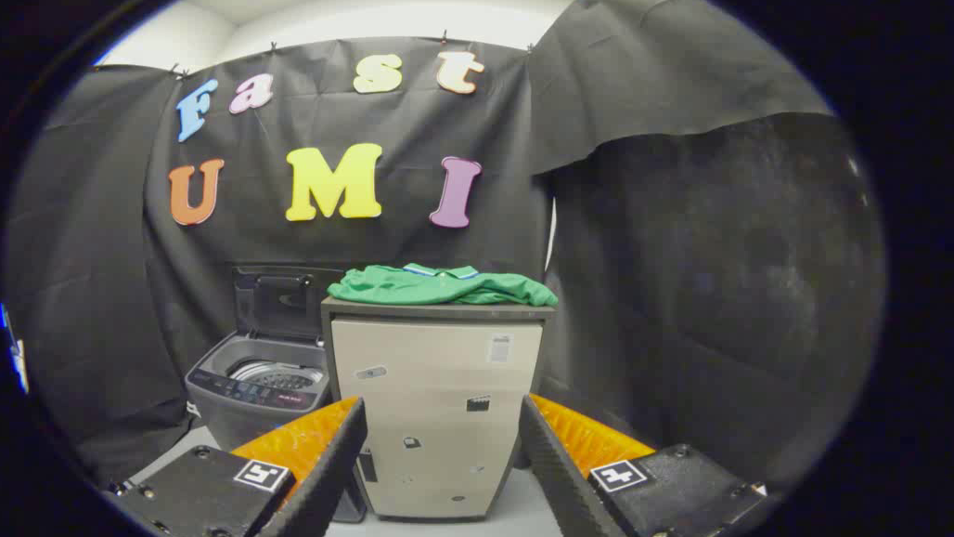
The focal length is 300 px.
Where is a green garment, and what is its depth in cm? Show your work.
Position in the image: (442, 285)
Endpoints: (332, 283), (546, 286)
Span in the image = sqrt((546 - 332)^2 + (286 - 283)^2) = 214 px
True span: about 38.8 cm
Depth = focal length * true span / span in the image = 300 * 38.8 / 214 = 54.4 cm
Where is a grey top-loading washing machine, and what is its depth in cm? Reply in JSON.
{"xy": [259, 392], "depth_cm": 45.7}
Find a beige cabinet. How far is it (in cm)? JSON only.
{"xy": [436, 410], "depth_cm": 51.5}
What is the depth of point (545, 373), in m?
1.047
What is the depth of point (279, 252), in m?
0.989
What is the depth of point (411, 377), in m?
0.493
